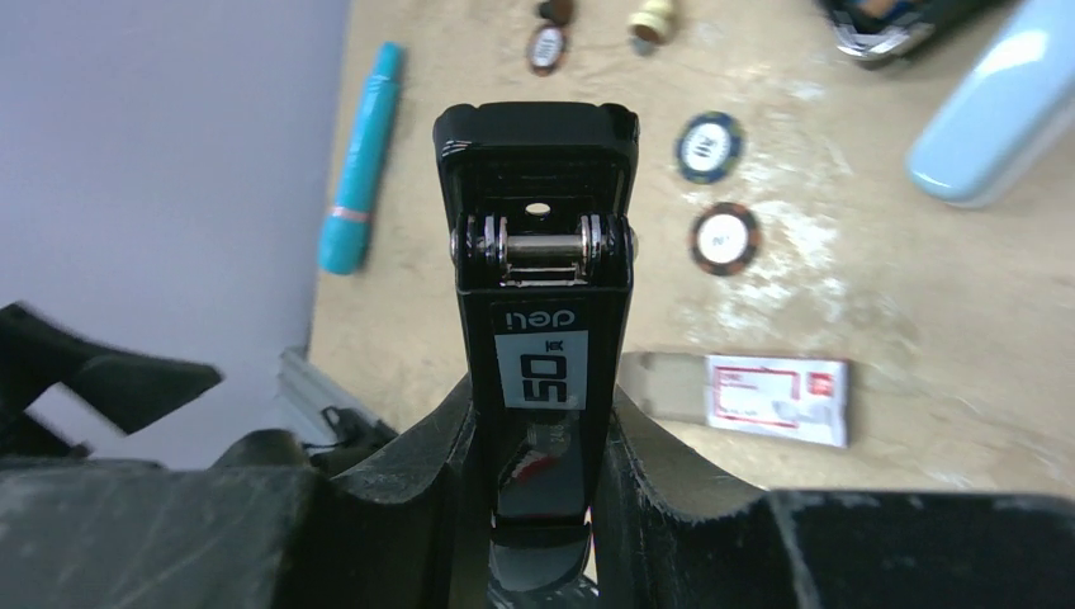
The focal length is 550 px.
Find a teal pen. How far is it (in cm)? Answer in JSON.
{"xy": [360, 157], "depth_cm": 54.3}
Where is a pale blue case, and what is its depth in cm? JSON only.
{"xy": [1002, 114], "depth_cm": 18.3}
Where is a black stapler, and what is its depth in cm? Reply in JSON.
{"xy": [538, 292], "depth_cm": 8.5}
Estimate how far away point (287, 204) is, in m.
0.694
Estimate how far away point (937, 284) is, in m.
0.230
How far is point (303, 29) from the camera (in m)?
0.659
